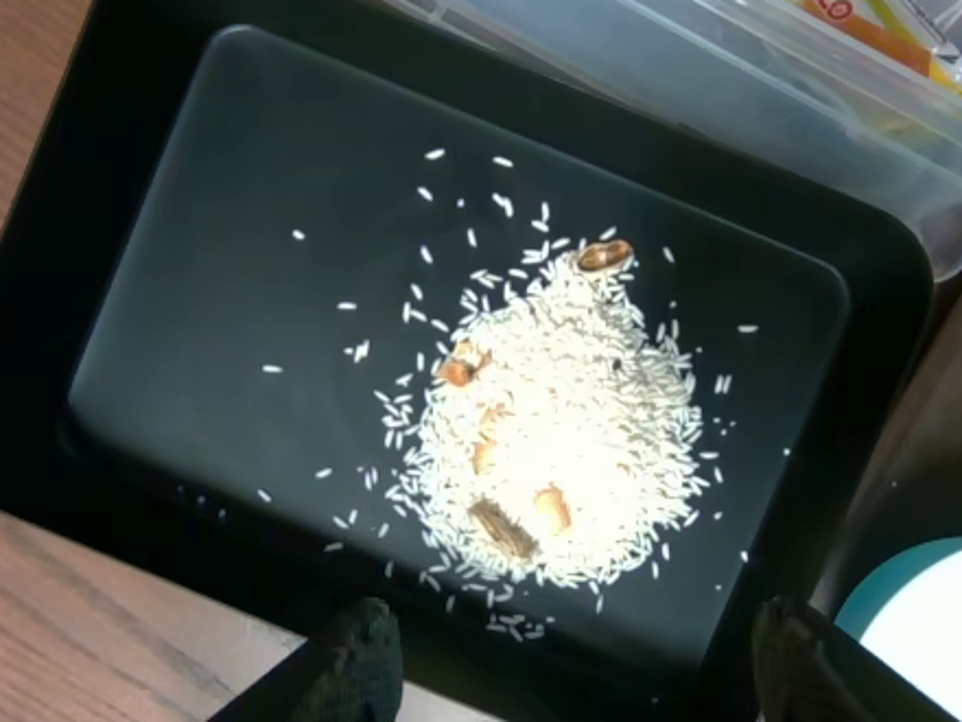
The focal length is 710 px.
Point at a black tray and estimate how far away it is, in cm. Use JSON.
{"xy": [49, 460], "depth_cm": 24.8}
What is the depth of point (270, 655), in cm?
25.8
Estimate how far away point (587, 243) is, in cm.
25.2
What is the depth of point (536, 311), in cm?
25.0
